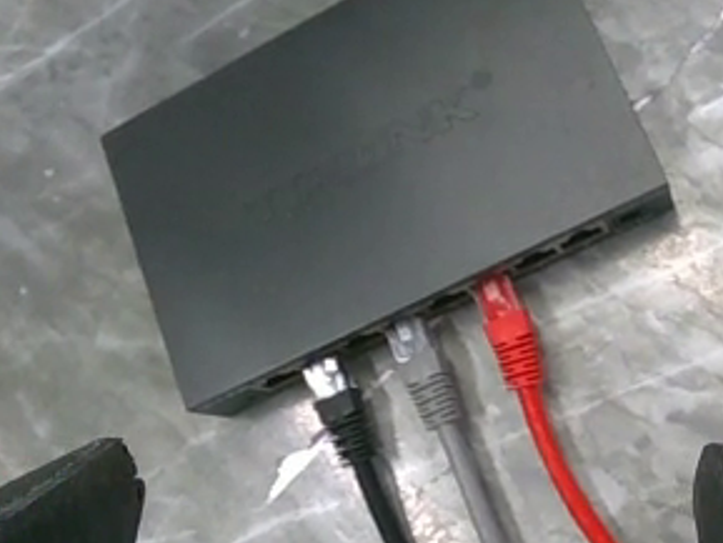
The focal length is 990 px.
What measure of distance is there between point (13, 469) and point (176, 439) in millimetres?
67

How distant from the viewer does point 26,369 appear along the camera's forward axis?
14.29 inches

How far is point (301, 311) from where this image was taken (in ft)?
0.98

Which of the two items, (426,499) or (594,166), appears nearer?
(594,166)

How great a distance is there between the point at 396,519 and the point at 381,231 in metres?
0.09

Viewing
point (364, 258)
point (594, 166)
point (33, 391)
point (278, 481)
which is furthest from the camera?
point (33, 391)

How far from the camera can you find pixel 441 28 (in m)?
0.30

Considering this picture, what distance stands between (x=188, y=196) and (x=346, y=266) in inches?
2.37

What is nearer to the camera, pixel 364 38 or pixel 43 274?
pixel 364 38

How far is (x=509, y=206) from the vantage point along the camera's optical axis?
28.0cm

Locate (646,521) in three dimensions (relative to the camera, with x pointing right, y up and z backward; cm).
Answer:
(8.2, -7.2, -27.2)

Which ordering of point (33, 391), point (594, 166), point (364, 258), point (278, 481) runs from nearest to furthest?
point (594, 166) < point (364, 258) < point (278, 481) < point (33, 391)

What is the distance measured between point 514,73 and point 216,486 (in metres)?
0.16

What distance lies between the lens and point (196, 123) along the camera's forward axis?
0.33 meters

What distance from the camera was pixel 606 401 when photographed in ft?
0.93

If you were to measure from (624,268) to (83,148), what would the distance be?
0.20 metres

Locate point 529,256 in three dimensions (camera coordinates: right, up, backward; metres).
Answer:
(0.049, 0.004, -0.288)

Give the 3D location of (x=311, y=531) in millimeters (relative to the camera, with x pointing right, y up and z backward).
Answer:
(-16, -83, -310)

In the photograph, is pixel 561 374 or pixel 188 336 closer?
pixel 561 374

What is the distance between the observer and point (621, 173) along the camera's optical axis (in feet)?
0.89

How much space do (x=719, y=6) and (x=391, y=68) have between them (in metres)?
0.10

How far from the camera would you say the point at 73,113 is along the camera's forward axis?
1.238ft

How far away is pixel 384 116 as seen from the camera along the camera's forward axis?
301 millimetres
